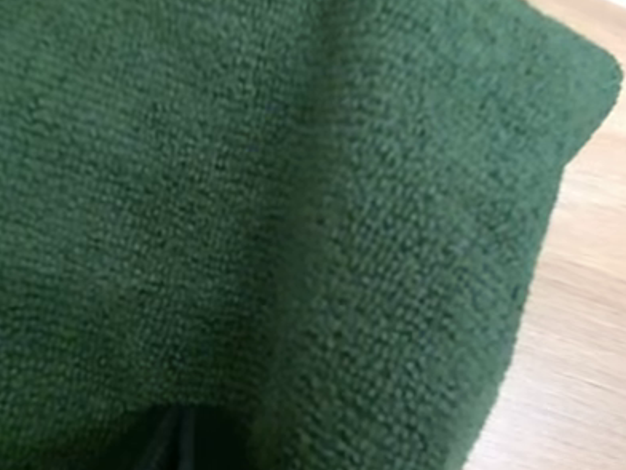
3D dist the surface at (202, 422) to the surface at (288, 93)	72 millimetres
the surface at (202, 422) range from camera	114 millimetres
closer: the surface at (586, 331) or the surface at (288, 93)	the surface at (288, 93)
